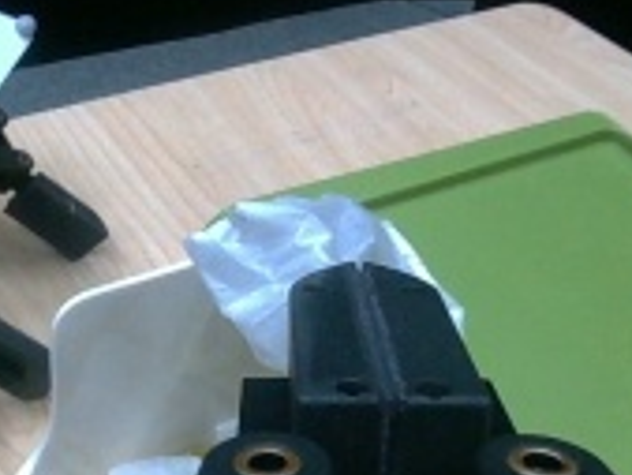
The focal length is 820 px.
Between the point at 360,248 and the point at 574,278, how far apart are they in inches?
2.87

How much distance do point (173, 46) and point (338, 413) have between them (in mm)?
1588

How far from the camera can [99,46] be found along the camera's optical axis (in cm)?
143.3

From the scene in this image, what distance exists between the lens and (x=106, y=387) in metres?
0.207

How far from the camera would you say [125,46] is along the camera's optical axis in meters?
1.470

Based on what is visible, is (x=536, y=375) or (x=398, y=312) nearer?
(x=398, y=312)

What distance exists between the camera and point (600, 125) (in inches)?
10.03

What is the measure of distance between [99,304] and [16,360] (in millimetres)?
111

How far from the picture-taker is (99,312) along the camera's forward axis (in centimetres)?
19.0

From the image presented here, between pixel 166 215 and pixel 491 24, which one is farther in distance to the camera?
pixel 491 24

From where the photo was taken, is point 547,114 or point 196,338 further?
point 547,114

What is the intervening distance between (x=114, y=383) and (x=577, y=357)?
0.374 ft

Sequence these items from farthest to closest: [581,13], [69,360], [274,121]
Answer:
[581,13], [274,121], [69,360]

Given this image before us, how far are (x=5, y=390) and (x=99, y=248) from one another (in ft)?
0.328

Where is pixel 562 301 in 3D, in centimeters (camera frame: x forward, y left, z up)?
(19.8, -5.9, -1.6)

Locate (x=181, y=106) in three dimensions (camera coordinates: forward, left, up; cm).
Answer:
(47.5, 7.8, 7.5)

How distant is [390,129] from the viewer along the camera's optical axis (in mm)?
484

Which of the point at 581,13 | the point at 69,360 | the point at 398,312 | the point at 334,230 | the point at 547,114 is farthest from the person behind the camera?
the point at 581,13

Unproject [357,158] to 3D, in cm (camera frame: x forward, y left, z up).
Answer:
(45.6, -2.2, 4.3)

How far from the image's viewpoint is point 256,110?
0.480 m

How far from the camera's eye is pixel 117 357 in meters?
0.202

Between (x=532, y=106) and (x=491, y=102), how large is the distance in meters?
0.027

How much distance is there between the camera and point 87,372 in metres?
0.200
